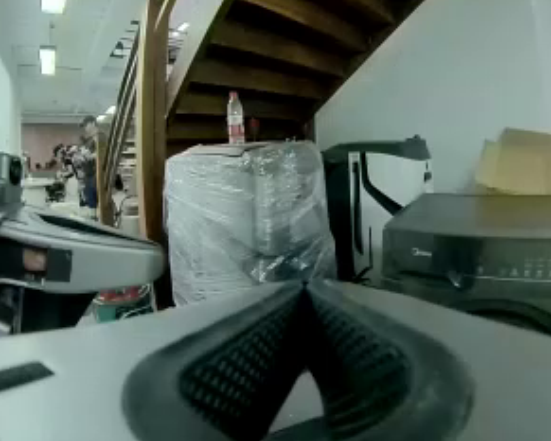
**Question:** Determine whether the spot at pixel (476,4) is positioned at a distance of less than 2.4 meters from the camera.
**Answer:** yes

**Question:** What's nearer the camera in this picture, the spot at pixel (324,42) or the spot at pixel (216,324)?
**Answer:** the spot at pixel (216,324)

**Question:** Quick check: how far is the spot at pixel (468,144) from the spot at pixel (324,42)?
**Answer:** roughly 1.15 meters

**Question:** Can you tell if the spot at pixel (190,292) is closer to the camera than the spot at pixel (468,144)?
**Answer:** yes

**Question:** depth of the spot at pixel (506,129)
**Answer:** roughly 1.30 meters

**Question:** Tell me the distance from the camera to the spot at pixel (243,38).
**Answer:** roughly 1.28 meters

